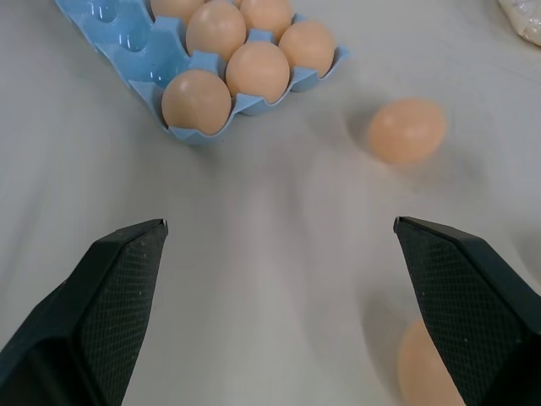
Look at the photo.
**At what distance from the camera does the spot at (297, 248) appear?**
7.5 in

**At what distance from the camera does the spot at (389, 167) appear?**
8.8 in

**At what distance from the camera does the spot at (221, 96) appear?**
8.2 in

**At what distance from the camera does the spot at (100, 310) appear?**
2.4 in

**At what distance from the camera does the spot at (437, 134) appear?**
8.2 in

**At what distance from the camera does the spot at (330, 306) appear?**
6.8 in

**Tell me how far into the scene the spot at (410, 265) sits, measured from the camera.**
3.7 in

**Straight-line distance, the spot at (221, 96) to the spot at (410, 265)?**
6.2 in

